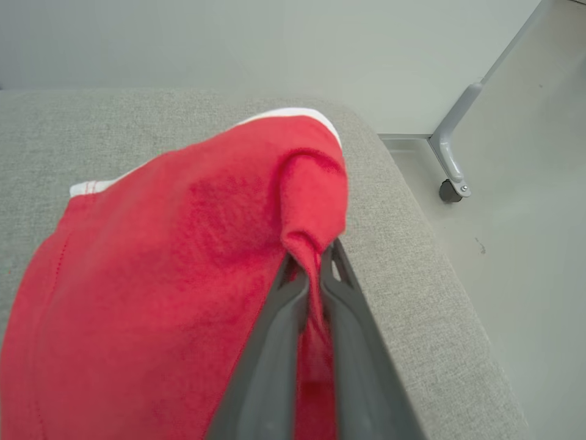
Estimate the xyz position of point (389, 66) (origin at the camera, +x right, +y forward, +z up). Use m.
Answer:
(0.207, 0.631, 0.326)

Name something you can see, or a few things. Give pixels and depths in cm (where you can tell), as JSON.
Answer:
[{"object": "red garment", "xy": [170, 257]}, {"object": "grey padded table", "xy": [425, 317], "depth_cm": 21.2}, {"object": "caster", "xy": [450, 190]}]

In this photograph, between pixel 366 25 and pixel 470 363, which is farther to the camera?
pixel 366 25

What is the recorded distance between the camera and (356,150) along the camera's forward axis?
29.9 cm

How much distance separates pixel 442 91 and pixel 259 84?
45.9 cm

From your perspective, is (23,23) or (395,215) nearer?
(395,215)

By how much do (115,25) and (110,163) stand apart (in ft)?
1.243

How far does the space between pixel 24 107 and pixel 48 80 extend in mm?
372

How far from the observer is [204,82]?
567 mm

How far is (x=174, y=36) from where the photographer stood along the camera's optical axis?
48.7 cm

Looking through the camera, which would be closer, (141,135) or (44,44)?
(141,135)

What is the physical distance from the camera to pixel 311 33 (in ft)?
1.752

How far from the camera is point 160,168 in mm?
145

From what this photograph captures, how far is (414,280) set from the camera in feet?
0.743

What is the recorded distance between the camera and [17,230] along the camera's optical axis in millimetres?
172

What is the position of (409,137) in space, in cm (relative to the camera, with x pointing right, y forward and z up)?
(32.2, 81.8, 22.6)

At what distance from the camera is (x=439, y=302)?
0.728 ft

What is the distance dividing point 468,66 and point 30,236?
0.833m
